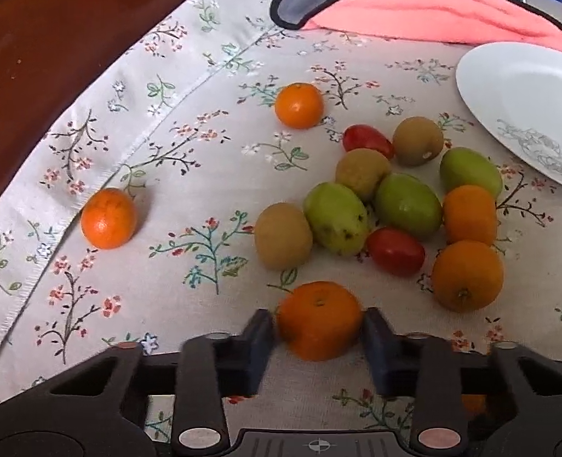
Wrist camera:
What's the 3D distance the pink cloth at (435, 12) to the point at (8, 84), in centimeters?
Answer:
I'd say 34.2 centimeters.
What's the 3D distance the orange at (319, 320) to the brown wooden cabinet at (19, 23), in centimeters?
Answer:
I'd say 23.0 centimeters.
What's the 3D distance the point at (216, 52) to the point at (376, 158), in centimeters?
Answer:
I'd say 18.2 centimeters.
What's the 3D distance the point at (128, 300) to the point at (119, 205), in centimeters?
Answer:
I'd say 4.6 centimeters.
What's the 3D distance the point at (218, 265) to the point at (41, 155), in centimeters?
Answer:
I'd say 13.1 centimeters.
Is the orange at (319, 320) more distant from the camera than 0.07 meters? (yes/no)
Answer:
Yes
